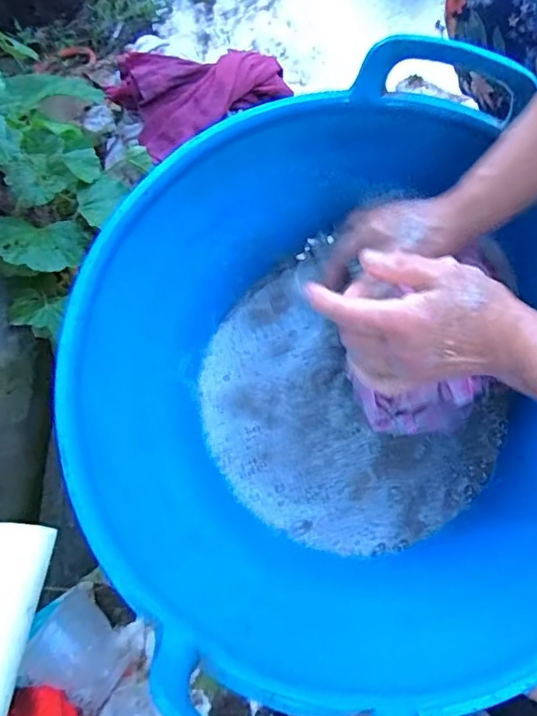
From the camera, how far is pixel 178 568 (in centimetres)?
36.8

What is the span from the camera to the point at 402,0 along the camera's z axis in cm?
61.4

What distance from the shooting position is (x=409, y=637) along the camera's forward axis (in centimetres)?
35.0

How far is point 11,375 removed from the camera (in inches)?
20.11

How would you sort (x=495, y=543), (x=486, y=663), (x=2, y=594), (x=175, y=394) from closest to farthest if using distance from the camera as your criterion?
1. (x=2, y=594)
2. (x=486, y=663)
3. (x=495, y=543)
4. (x=175, y=394)

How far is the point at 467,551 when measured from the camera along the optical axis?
0.411m

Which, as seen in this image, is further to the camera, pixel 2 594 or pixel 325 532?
pixel 325 532

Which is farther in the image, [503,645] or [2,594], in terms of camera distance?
[503,645]

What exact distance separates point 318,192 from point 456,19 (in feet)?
0.630

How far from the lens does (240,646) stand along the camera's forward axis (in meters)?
0.328

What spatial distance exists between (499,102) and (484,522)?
35.5cm

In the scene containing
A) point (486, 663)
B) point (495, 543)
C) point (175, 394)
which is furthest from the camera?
point (175, 394)

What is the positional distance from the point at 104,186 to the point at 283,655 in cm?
40.1

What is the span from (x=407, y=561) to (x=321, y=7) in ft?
2.117

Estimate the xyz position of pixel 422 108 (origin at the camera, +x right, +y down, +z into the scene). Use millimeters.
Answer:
(122, -196, 375)

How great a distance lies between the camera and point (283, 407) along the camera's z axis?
48.6 cm

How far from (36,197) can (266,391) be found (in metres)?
0.256

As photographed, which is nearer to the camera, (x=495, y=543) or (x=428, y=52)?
(x=428, y=52)

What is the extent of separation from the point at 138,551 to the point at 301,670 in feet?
0.387

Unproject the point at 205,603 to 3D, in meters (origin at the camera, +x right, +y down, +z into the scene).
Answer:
(-0.033, 0.147, 0.352)

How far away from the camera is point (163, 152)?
534 mm

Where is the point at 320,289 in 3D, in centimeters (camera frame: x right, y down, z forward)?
(3.7, -4.6, 33.7)

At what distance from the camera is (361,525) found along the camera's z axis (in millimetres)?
461
